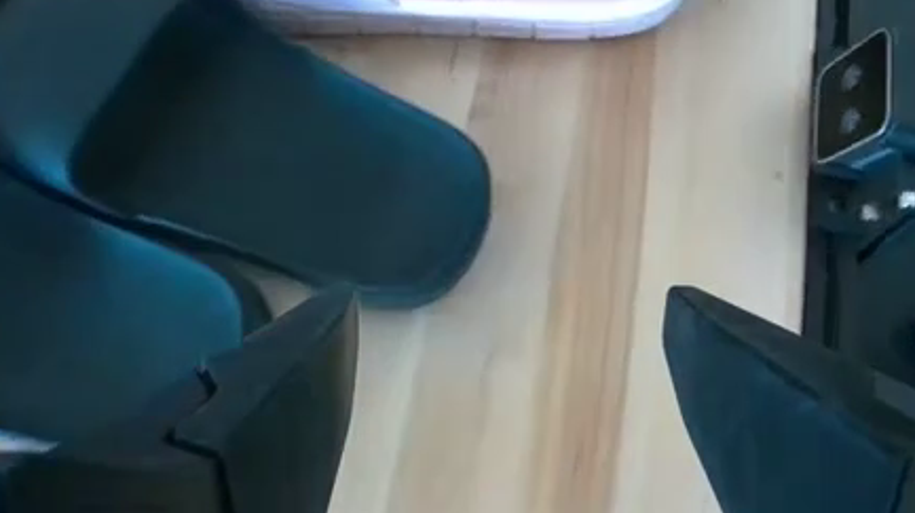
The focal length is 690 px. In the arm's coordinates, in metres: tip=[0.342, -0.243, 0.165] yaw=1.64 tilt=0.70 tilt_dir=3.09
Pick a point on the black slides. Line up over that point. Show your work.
Black slides: at (172, 167)
Going straight down, the gripper lands at: (438, 387)
Offset right in the image: about -0.103 m
Offset up in the image: about 0.076 m
Image right, in the arm's axes = (cos(yaw), sin(yaw)) = (cos(1.64), sin(1.64)) = (-0.069, 0.998)
Image up, in the arm's axes = (-sin(yaw), cos(yaw)) = (-0.998, -0.069)
Move = offset right * image right + offset up * image up = -0.103 * (-0.069, 0.998) + 0.076 * (-0.998, -0.069) = (-0.069, -0.108) m
Target = tip + move = (0.342, -0.243) + (-0.069, -0.108) = (0.273, -0.351) m
Distance to move = sqrt((-0.069)^2 + (-0.108)^2) = 0.128 m
Lined up to begin with (within 0.02 m)? 0.128 >= 0.02, so no
